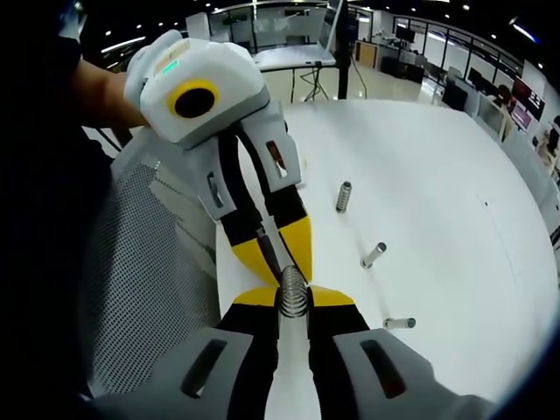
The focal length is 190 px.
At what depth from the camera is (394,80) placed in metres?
2.773

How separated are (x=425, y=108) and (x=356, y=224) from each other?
659 millimetres

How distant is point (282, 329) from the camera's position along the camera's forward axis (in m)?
0.186

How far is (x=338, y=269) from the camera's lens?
0.225m

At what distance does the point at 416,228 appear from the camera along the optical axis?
244 mm

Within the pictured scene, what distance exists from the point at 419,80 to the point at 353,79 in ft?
6.130

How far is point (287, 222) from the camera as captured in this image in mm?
118

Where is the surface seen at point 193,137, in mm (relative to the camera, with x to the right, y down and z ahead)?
(-63, -47, 108)

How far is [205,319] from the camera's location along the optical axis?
204 mm

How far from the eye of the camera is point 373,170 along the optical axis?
1.055 feet

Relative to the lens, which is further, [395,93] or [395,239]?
[395,93]

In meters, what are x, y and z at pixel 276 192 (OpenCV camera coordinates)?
(-0.007, -0.009, 0.119)

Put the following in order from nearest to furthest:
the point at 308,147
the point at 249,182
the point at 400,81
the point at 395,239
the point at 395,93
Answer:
the point at 395,239 < the point at 249,182 < the point at 308,147 < the point at 395,93 < the point at 400,81

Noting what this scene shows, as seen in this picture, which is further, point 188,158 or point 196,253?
point 196,253

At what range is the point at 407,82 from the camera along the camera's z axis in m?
2.777

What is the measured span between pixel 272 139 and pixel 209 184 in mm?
55

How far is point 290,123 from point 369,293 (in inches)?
16.07
